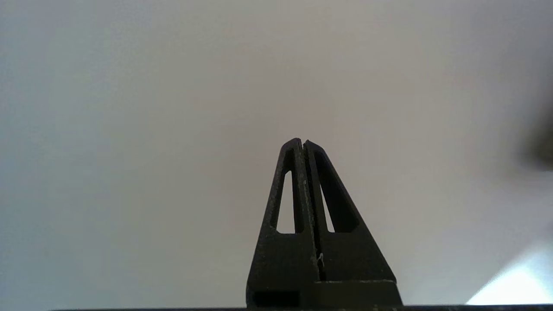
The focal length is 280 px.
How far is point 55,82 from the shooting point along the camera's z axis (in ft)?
0.64

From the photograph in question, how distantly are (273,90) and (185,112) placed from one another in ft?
0.22

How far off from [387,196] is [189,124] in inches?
7.86

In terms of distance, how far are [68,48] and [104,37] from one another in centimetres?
2.6

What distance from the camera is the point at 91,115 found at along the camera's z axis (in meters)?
0.21

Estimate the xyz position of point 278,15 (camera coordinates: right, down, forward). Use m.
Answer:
(0.001, -0.086, 0.166)

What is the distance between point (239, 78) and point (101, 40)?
9.7cm

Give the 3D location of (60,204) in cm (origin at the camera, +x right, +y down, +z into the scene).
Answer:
(-21.4, 4.4, 27.6)

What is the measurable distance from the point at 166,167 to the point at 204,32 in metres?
0.12

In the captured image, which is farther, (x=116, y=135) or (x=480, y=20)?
(x=116, y=135)

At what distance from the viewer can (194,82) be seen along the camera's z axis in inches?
7.62

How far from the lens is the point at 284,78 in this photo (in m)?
0.19

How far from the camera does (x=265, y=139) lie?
8.92 inches

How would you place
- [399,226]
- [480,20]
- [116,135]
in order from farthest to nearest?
[399,226] > [116,135] > [480,20]

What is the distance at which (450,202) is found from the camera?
292mm

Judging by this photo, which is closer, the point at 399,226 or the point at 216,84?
the point at 216,84

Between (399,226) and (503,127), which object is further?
(399,226)

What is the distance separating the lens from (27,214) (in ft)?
0.94

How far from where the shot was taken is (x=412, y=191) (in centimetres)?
27.7

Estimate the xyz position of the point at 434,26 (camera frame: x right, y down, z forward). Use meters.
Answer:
(0.098, -0.083, 0.174)

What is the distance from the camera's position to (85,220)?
0.969 feet

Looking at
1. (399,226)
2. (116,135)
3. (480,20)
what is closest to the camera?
(480,20)

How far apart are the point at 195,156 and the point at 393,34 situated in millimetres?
171
